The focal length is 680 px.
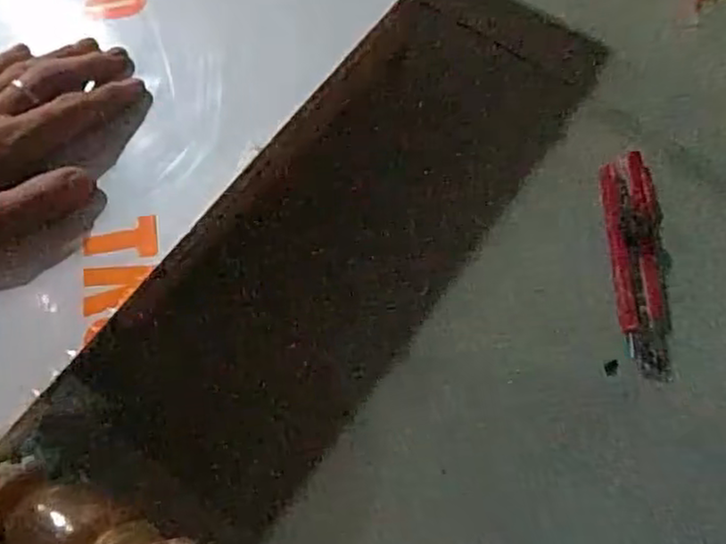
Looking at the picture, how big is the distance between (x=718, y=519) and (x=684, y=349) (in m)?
0.102

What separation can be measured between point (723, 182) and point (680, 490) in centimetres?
21.4

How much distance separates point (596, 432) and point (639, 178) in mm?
178

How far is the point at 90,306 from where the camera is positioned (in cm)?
36.3

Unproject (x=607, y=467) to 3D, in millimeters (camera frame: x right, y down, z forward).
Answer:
(150, 120, 419)

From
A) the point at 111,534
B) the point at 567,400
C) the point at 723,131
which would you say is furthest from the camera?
the point at 723,131

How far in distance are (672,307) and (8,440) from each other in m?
0.398

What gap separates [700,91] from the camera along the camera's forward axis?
1.674ft

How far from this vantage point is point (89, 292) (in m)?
0.368

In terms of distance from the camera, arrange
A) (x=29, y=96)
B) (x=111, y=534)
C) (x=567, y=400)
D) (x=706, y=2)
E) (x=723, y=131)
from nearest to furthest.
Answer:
(x=111, y=534), (x=29, y=96), (x=567, y=400), (x=723, y=131), (x=706, y=2)

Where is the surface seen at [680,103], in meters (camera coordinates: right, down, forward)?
(0.236, -0.126, 0.509)

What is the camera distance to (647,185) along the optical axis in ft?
1.547

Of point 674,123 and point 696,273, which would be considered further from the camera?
point 674,123

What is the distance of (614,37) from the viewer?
0.550m

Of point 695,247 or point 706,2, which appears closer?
point 695,247

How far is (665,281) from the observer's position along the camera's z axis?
0.447 metres

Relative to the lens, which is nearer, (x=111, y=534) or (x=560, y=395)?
(x=111, y=534)

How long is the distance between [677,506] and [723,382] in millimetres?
81

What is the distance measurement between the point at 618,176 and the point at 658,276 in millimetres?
77

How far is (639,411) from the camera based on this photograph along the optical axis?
42.4cm

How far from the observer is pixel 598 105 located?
0.513 meters

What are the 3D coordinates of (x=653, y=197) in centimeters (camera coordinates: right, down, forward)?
(19.9, -5.1, 46.8)

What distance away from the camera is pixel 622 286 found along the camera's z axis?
1.471ft
